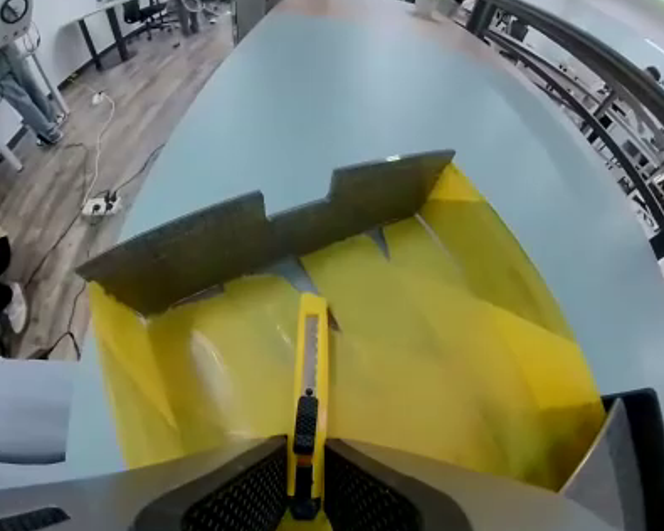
Estimate, in the real 3D scene, the distance from the yellow cutter at (306, 383) to the box at (488, 333). -> approximately 0.098 m
Distance of pixel (204, 404) relative to pixel (365, 420)? -> approximately 0.074 m
What distance separates the box at (488, 333) from the camera? -> approximately 0.122 m
how about the yellow cutter at (306, 383), is it farther than 0.07 m from the camera
Yes or no? -> yes
Which has the larger depth value, pixel (256, 246) or pixel (179, 113)? -> pixel (179, 113)
how far away is pixel (412, 419) from the camera in this shot -> approximately 0.101 m
0.3 m — is pixel (505, 274) closer than that to the camera? Yes or no? -> yes
How far apart are pixel (505, 274) and pixel (256, 246) in real space, point to point? -> approximately 0.121 m
